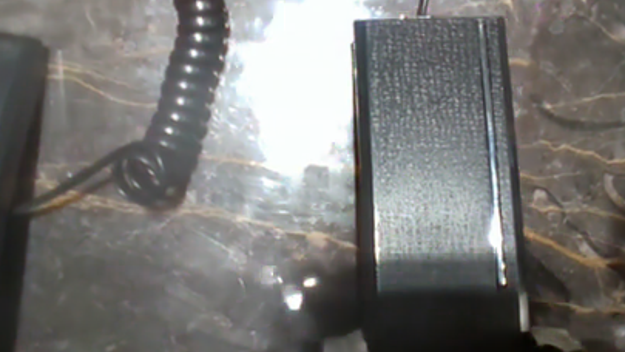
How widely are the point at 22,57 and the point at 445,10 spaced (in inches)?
5.30

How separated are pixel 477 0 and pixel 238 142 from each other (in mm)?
92

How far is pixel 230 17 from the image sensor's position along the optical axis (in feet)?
0.757

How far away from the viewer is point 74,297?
0.755 feet

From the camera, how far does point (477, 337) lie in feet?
0.593

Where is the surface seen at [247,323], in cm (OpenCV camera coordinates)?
(-2.2, 4.9, 23.1)

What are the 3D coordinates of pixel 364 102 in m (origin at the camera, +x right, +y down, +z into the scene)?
(0.015, -0.020, 0.194)

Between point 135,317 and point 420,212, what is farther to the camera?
point 135,317

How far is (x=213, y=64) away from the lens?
0.728ft

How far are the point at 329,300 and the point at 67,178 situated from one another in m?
0.095

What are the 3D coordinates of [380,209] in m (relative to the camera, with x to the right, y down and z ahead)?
(0.018, 0.009, 0.188)

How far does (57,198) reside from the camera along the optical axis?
22.9 centimetres

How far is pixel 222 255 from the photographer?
0.758ft

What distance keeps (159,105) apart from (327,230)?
67 millimetres

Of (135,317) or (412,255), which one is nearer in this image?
(412,255)

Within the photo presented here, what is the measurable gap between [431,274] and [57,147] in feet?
0.420

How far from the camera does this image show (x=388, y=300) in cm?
18.3

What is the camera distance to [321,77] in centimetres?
23.1

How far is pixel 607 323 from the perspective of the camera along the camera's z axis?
234 millimetres

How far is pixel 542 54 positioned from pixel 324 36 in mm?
72

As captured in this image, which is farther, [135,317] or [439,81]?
[135,317]
